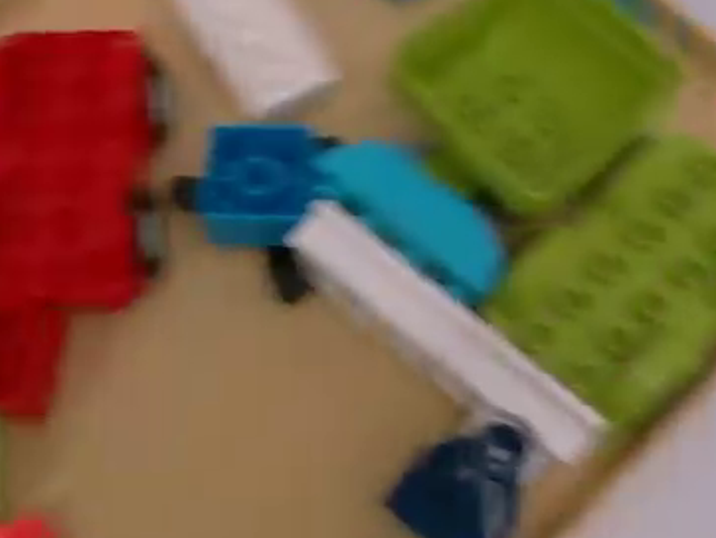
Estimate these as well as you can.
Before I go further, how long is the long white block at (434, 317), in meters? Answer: approx. 0.099 m
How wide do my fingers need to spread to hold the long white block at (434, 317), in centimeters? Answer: approx. 1.9 cm
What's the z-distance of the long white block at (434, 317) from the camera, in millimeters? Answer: approx. 210 mm
